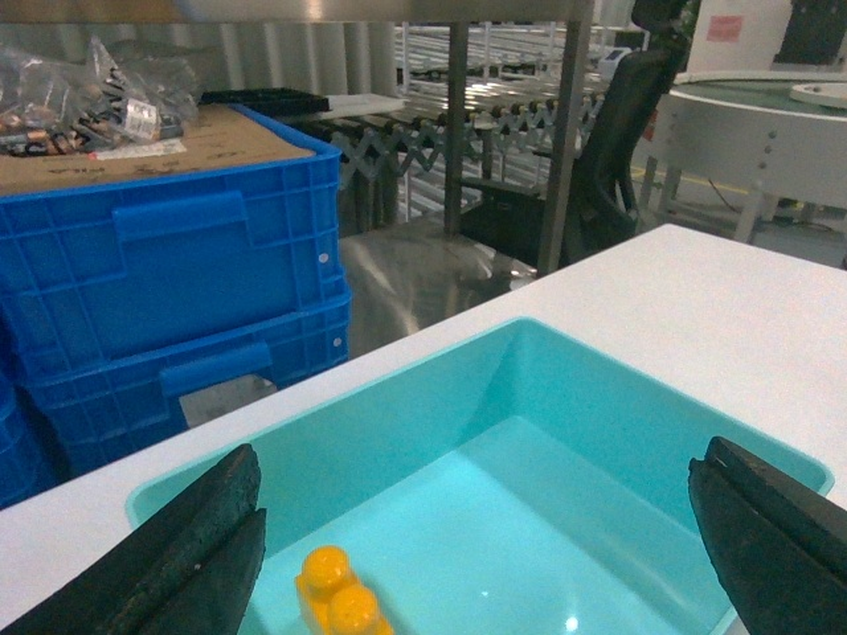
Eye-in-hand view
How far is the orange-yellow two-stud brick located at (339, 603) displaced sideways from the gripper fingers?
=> Left by 2.3 in
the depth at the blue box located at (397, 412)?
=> 15.4 in
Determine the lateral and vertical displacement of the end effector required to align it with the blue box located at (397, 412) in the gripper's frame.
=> Left by 1.4 in, down by 7.1 in
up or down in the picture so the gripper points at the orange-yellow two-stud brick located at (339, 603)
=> Down
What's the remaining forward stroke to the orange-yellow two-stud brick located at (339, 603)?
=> 3.5 in
